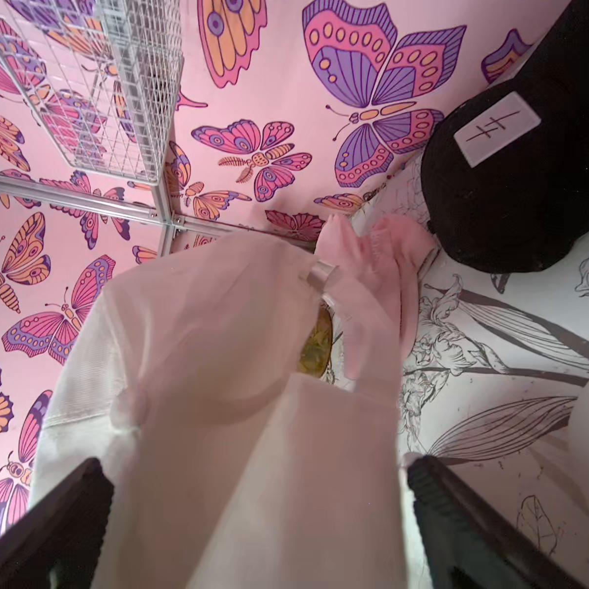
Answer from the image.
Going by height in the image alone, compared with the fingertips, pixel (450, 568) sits lower.
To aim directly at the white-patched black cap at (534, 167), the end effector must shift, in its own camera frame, up.
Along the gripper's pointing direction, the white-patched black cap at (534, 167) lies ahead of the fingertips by 18.7 cm.
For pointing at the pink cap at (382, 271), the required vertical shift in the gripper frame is down.
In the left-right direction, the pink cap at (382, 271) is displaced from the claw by 15.3 cm right.
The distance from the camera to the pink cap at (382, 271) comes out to 41.3 cm.
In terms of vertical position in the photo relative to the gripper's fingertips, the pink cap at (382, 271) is further up.
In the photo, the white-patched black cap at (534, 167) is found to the right of the gripper.
